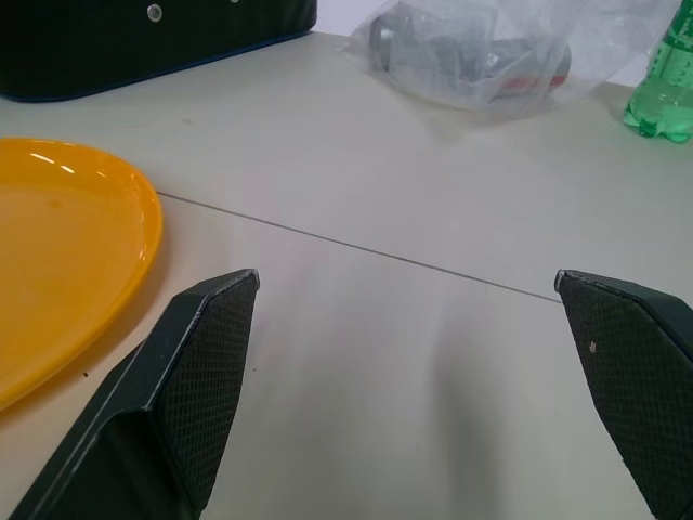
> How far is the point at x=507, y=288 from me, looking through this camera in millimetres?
approx. 214 millimeters
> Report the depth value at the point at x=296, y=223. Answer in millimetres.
approx. 242 millimeters
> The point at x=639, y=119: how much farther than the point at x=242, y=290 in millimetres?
approx. 296 millimeters
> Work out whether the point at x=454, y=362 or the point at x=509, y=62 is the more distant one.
the point at x=509, y=62
